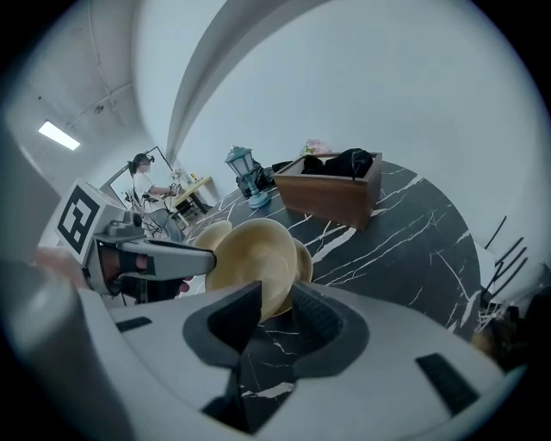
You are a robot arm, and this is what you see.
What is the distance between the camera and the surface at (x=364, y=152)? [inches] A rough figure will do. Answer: 7 in
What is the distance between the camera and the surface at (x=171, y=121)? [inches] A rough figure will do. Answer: 36 in
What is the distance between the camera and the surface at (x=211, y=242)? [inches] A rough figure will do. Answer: 12 in
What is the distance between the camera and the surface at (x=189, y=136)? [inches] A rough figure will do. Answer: 46 in
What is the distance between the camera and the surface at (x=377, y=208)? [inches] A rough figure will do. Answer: 9 in
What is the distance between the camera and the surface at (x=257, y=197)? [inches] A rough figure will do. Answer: 16 in
